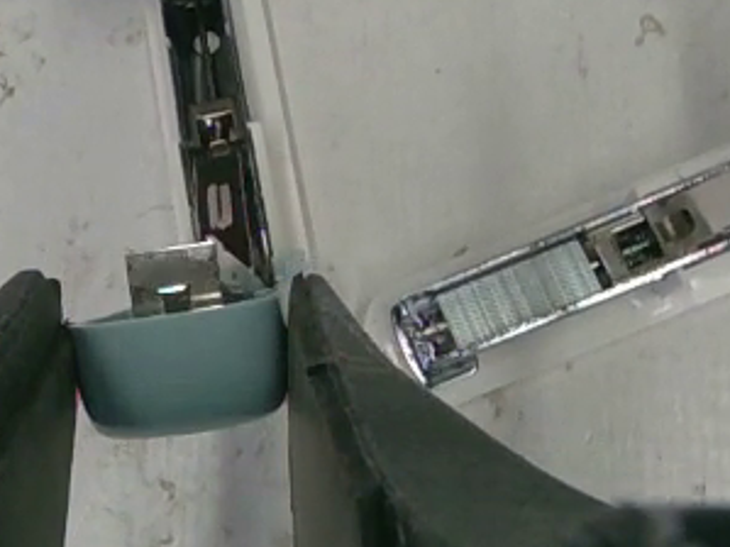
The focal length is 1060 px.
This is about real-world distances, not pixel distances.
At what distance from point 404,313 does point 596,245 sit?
42 mm

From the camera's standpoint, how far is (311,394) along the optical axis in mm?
108

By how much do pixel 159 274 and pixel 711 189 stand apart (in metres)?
0.12

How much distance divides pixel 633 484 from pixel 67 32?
0.572 feet

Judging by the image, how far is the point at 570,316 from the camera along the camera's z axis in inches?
8.78

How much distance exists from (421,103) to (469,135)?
14mm

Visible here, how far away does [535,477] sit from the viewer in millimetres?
84

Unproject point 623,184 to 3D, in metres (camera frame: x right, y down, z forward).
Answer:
(0.058, -0.021, 0.253)

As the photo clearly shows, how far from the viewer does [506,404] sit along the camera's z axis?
245 millimetres

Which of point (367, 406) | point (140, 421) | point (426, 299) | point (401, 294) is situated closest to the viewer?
point (367, 406)

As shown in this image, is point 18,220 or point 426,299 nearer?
point 426,299

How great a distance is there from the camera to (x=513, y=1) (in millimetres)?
263

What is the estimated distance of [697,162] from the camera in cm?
24.2

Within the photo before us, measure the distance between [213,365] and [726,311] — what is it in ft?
0.49

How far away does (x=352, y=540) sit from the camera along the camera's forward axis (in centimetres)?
7.8

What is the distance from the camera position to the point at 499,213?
253 mm

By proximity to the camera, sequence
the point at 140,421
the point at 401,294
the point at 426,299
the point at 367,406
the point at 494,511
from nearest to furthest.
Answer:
the point at 494,511
the point at 367,406
the point at 140,421
the point at 426,299
the point at 401,294

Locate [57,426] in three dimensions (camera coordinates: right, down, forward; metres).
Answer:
(-0.038, 0.019, 0.128)

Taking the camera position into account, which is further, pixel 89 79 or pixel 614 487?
pixel 89 79

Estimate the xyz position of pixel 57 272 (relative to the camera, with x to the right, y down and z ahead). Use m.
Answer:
(-0.076, 0.000, 0.255)

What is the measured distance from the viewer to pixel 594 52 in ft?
0.85

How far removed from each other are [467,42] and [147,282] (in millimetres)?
146
